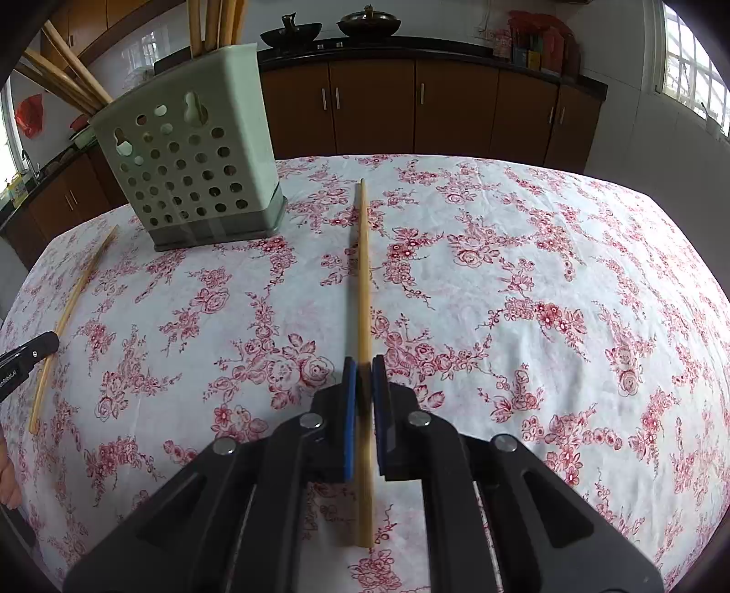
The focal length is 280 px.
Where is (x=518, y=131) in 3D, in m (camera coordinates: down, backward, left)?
(-0.871, -1.116, -0.808)

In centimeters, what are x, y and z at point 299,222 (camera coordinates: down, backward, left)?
(-5.9, -21.1, 5.1)

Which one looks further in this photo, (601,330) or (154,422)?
(601,330)

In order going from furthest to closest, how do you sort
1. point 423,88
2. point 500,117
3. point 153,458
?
point 500,117 > point 423,88 > point 153,458

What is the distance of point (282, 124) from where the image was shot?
1.079 m

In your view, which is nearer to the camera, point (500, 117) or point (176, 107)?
point (176, 107)

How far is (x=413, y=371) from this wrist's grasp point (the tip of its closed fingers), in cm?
2.3

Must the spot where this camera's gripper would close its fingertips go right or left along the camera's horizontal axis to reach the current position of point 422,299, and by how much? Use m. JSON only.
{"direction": "right", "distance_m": 0.032}

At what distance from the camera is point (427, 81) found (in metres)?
0.954

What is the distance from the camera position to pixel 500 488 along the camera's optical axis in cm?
5.4

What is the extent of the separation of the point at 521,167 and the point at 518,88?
120.7cm

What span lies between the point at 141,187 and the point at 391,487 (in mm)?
252

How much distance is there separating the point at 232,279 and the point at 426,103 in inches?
50.87

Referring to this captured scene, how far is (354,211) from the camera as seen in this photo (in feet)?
0.715

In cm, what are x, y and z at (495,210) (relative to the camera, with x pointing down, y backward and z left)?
(-7.7, -21.9, -11.6)

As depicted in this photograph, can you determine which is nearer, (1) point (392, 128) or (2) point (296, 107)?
(2) point (296, 107)

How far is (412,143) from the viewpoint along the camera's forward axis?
1.207 metres

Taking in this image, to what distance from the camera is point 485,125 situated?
1.110 meters

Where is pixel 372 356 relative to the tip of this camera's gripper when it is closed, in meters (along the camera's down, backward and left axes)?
(-0.008, -0.007, -0.003)

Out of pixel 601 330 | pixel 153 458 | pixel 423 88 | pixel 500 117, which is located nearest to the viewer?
pixel 153 458

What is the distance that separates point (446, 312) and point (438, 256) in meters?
0.046

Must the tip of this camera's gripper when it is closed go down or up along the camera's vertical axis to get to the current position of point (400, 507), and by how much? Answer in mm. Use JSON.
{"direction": "down", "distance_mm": 48}

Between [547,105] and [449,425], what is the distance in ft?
5.466

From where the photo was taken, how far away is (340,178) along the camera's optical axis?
258mm

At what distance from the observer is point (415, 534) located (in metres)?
0.081

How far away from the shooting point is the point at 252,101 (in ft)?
0.459

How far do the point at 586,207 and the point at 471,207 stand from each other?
16.7cm
